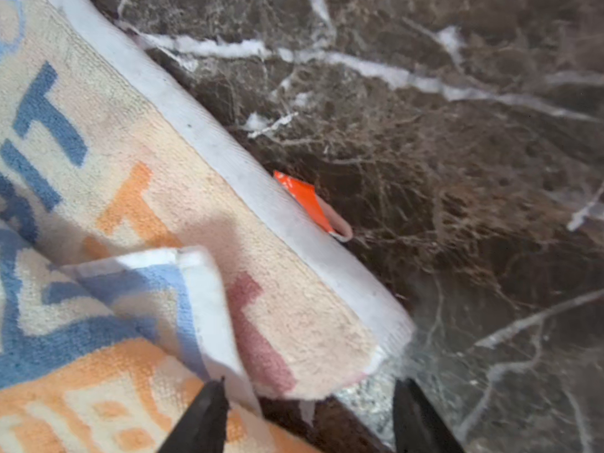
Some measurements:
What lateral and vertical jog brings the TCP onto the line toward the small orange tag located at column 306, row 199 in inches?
right by 0.0 in and up by 1.0 in

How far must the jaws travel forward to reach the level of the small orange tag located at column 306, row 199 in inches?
approx. 2.1 in

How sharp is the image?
The image is somewhat soft, with the gripper tips at the bottom looking blurry.

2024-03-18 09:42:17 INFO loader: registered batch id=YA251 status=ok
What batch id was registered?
The registered batch id is YA251.

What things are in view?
A patterned cloth, a small orange and white item partly under its edge, a dark marbled surface and two dark gripper tips are in view.

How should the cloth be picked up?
Pinch a fold or an edge of it and lift slowly, since it is soft and will change shape.

